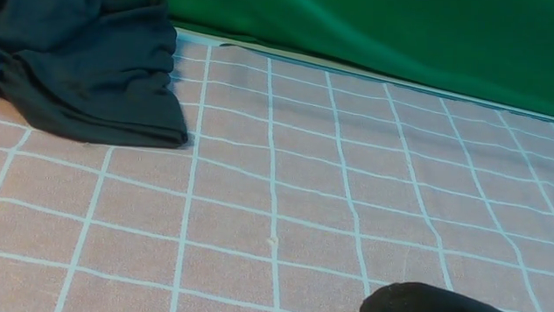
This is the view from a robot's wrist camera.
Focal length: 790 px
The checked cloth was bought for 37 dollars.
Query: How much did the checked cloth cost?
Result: 37 dollars
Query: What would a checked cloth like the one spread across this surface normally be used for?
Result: It is normally used to cover and protect a surface such as a table.
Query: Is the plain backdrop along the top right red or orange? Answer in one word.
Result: Green
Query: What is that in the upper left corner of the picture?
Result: It is a piece of dark, folded or bunched-up fabric.
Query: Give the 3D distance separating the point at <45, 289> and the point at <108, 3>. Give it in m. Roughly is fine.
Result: 0.29 meters.
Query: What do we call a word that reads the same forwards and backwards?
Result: A word that reads the same in both directions is called a palindrome.
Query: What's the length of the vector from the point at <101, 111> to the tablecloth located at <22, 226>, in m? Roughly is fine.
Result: 0.12 meters.
